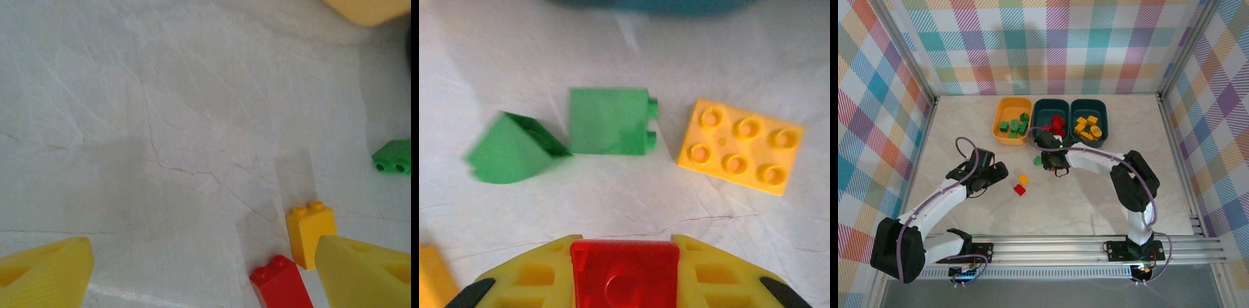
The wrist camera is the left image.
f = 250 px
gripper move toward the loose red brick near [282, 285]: right 2.1 inches, then down 3.2 inches, then forward 1.8 inches
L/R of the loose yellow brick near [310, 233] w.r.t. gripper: right
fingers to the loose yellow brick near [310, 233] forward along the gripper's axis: 2.6 inches
